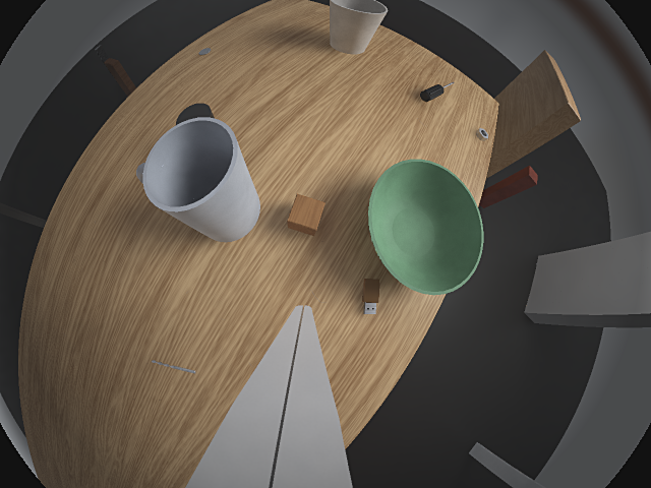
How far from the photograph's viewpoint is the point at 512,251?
1.32 meters

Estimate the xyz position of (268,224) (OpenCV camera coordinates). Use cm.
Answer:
(-5.8, -2.0, 22.9)

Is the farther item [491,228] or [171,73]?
[491,228]

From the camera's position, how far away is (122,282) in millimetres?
195

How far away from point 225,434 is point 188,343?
0.20 meters

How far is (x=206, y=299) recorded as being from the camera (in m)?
0.21

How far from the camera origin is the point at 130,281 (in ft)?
0.65

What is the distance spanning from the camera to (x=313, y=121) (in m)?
0.26

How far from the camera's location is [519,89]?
2.486 feet

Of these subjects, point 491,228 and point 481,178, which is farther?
point 491,228

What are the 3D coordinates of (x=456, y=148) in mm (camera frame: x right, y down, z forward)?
(192, -139, 282)

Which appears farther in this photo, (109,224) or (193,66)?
(193,66)

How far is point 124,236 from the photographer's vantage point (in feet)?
0.67

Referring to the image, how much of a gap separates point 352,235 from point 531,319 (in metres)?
2.01

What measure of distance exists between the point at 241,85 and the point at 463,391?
1781 mm

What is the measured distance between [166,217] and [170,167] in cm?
9.3

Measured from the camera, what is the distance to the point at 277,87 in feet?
0.85
